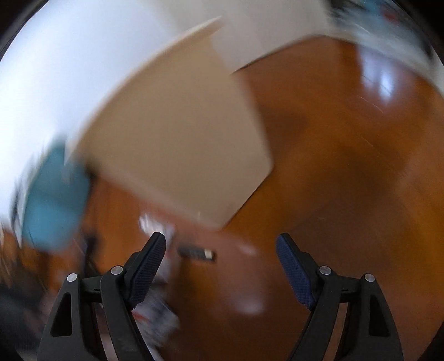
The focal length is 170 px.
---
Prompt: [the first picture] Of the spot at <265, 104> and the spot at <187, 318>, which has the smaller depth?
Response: spot at <187, 318>

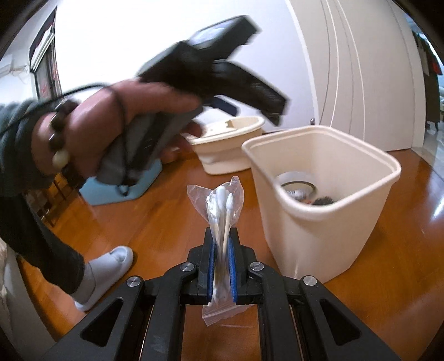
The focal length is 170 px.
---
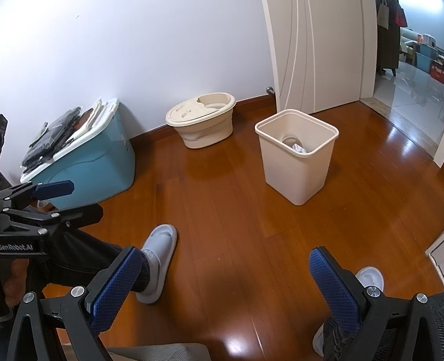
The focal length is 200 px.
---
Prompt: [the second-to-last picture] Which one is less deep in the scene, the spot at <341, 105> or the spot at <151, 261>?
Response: spot at <151, 261>

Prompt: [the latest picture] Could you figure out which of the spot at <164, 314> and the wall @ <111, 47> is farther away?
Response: wall @ <111, 47>

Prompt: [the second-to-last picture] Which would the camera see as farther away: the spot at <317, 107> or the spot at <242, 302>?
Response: spot at <317, 107>

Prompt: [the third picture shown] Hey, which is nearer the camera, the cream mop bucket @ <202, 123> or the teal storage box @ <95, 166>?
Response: teal storage box

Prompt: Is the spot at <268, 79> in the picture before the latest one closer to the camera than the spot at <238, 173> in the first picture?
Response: no

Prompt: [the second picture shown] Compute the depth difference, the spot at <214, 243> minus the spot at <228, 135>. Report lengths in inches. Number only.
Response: -21.5

